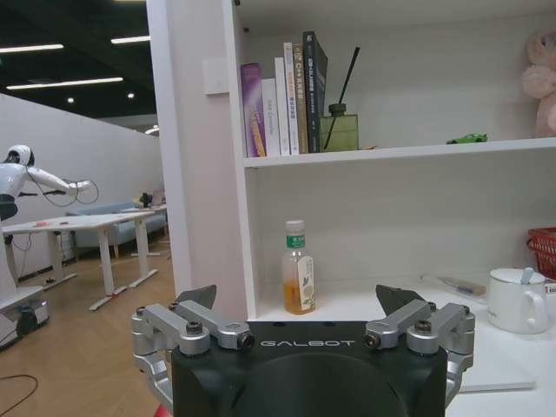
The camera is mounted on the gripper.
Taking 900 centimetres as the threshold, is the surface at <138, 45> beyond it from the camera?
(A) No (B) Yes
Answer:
(A) No
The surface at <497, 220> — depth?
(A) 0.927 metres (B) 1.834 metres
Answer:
(A) 0.927 metres
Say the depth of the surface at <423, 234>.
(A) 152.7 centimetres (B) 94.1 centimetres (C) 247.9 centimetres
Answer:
(B) 94.1 centimetres
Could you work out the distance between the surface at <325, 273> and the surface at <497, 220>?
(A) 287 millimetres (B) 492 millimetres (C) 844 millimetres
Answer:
(B) 492 millimetres
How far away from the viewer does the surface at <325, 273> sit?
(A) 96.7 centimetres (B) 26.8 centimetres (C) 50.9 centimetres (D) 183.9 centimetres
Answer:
(A) 96.7 centimetres
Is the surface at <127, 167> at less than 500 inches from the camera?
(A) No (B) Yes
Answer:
(B) Yes
